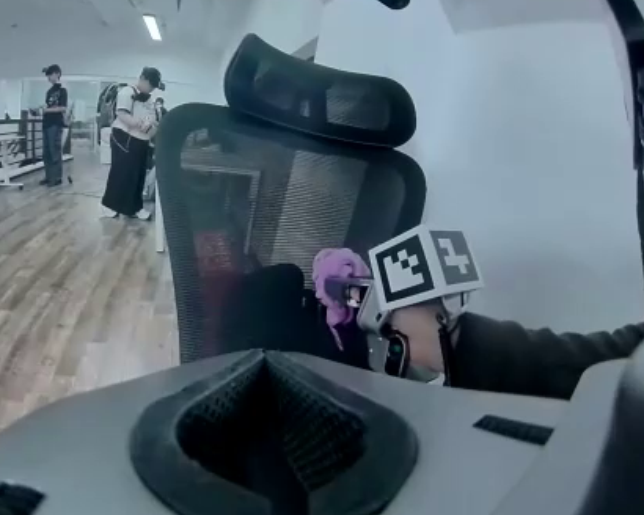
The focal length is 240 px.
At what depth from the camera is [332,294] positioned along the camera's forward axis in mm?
356

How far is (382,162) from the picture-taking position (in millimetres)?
480

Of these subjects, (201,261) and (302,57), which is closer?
(201,261)

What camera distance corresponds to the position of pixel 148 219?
2045 mm

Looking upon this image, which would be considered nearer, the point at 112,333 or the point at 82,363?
the point at 82,363

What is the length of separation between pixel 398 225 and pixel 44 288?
5.982 feet

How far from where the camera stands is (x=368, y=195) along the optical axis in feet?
1.586

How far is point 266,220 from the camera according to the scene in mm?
364

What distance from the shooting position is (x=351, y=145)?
1.413 ft

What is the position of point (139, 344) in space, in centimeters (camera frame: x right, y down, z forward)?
(-83.2, 44.0, 87.9)

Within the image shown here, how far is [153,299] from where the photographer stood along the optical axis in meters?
1.159

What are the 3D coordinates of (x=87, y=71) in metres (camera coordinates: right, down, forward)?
(-4.132, -3.472, 2.198)

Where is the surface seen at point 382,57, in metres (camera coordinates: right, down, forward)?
(0.164, -0.452, 0.451)

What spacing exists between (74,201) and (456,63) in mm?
3564

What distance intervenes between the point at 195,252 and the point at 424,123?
1.945 ft

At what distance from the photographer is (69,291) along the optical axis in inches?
35.62

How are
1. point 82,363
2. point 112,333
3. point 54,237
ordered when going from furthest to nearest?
point 54,237 > point 112,333 > point 82,363

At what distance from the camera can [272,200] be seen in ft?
1.210

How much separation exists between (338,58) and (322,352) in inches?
30.77

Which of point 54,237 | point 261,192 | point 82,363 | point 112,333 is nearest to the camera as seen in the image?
point 261,192

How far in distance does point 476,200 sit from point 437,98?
27.1cm

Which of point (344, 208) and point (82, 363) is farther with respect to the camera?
point (82, 363)

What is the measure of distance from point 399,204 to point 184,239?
436 mm
